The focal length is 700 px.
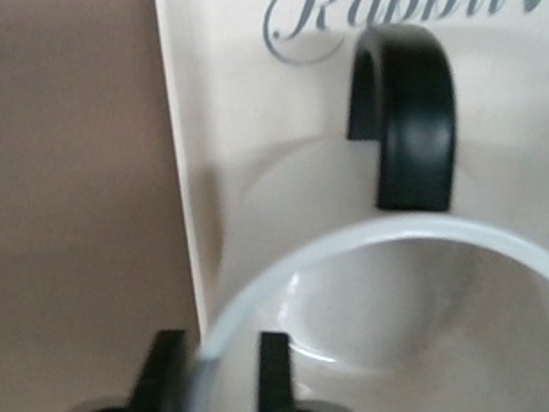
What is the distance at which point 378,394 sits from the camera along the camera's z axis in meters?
0.24

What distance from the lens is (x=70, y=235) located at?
0.760ft

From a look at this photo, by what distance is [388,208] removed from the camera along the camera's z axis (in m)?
0.15

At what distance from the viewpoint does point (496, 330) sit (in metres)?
0.22

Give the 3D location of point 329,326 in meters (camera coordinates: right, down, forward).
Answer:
(0.019, 0.040, 0.239)

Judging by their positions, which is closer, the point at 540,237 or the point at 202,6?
the point at 202,6

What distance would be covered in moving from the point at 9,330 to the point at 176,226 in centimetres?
7.1

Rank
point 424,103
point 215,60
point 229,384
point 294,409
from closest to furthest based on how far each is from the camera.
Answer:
point 294,409 < point 424,103 < point 229,384 < point 215,60

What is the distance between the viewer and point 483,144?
0.22 metres

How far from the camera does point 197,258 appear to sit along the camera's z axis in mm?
224

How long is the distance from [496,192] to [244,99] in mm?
86

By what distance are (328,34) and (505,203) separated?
0.08m

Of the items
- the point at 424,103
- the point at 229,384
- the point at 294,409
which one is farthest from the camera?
the point at 229,384

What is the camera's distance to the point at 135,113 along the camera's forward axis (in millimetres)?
217

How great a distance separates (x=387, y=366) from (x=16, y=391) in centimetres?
13.1

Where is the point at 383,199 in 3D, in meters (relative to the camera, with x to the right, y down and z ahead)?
(0.024, -0.002, 0.153)

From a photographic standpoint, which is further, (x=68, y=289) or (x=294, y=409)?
(x=68, y=289)

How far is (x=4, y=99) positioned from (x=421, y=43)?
0.13 m

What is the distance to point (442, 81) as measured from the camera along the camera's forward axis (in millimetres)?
150

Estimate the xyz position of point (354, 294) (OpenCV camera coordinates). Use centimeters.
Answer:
(2.7, 2.9, 23.5)

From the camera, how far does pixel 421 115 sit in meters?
0.15

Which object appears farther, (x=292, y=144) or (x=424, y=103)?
(x=292, y=144)

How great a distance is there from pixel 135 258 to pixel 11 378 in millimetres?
66
